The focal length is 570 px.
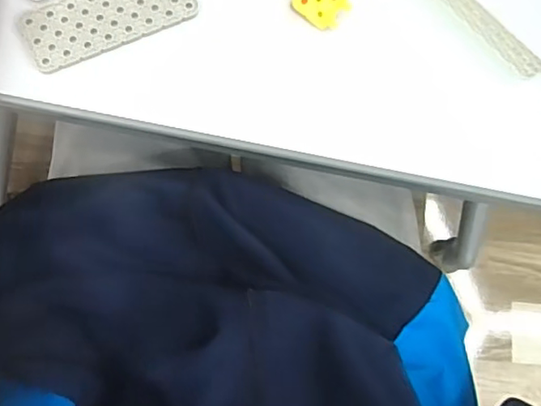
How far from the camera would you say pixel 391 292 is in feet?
1.531

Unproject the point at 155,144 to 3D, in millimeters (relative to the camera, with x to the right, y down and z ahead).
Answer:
(-96, -49, 457)

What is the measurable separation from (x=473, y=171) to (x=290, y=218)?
0.138m

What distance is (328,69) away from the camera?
350 mm

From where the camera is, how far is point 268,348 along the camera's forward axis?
1.100ft

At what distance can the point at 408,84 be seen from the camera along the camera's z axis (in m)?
0.358

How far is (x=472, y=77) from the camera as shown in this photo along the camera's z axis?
0.367 meters

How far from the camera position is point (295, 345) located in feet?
1.104

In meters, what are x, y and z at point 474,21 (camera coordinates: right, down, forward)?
(0.120, -0.110, 0.350)

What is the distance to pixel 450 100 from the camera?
366 mm

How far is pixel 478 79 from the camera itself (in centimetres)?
36.8

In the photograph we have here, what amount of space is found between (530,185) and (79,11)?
11.45 inches

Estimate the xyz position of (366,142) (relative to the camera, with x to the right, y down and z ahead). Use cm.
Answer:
(5.8, -3.9, 36.1)

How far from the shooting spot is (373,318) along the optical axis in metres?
0.461
